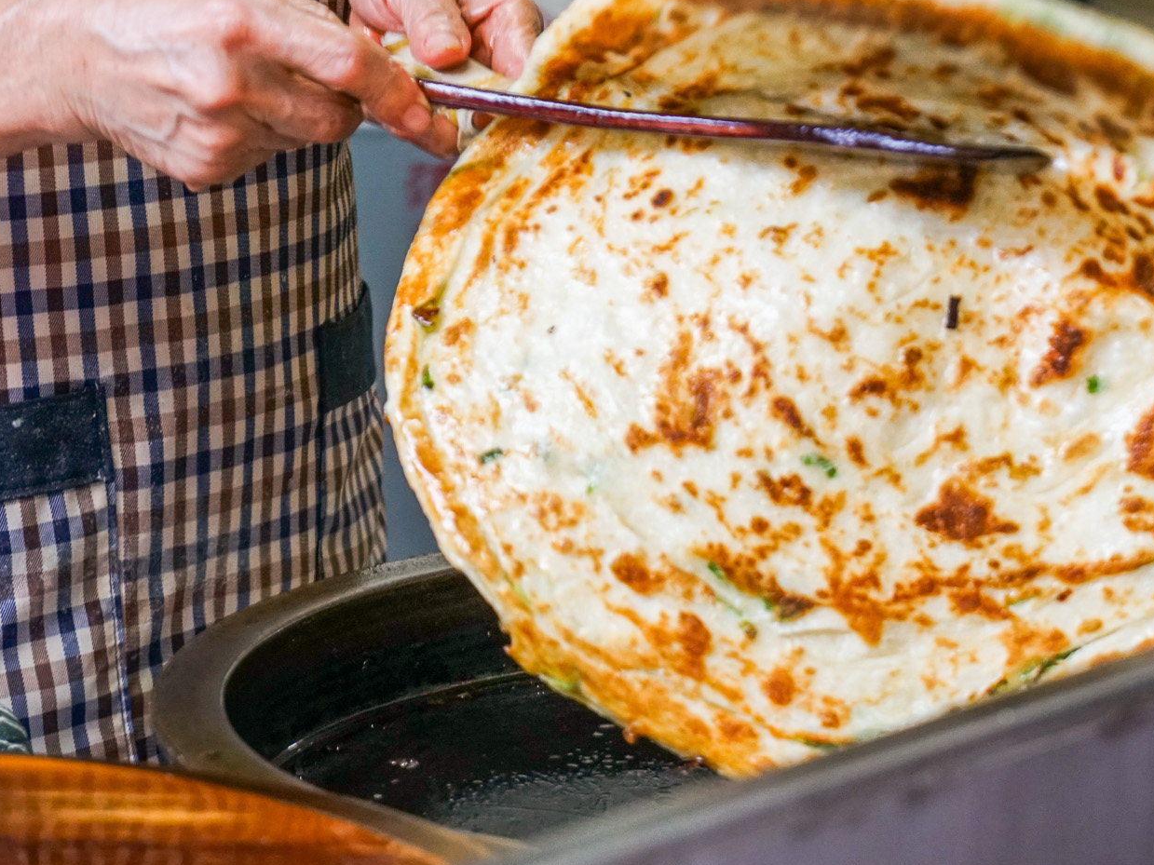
Prompt: How far back is the point at 174,350 relative to the metal spatula at 705,126, as seen by the camera (mm)?
Response: 321mm

Prompt: What's the 3D distance the large scallion pancake at 867,351 to the metal spatula at 705,126 (mm)?
Response: 135mm

Prompt: Say which is more distant from the camera: the point at 304,194 or the point at 1078,335.
Response: the point at 304,194

